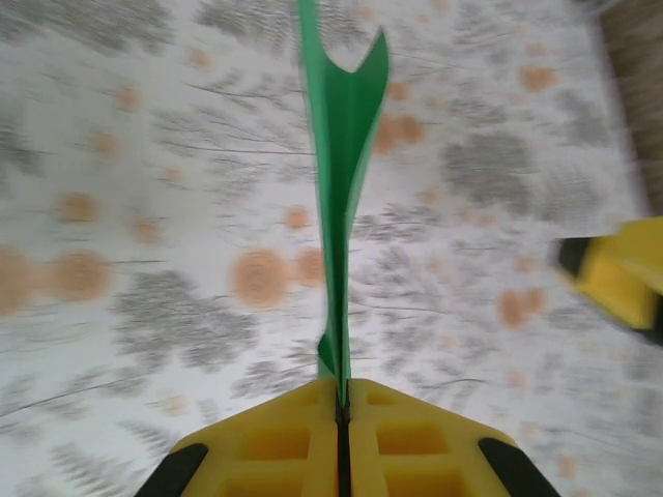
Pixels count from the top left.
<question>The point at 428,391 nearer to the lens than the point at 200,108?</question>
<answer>Nope</answer>
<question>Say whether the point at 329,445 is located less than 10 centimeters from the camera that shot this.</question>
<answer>Yep</answer>
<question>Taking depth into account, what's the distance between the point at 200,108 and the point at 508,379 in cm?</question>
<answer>35.2 centimeters</answer>
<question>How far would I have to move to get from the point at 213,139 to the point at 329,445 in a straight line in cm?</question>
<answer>25.2 centimeters</answer>
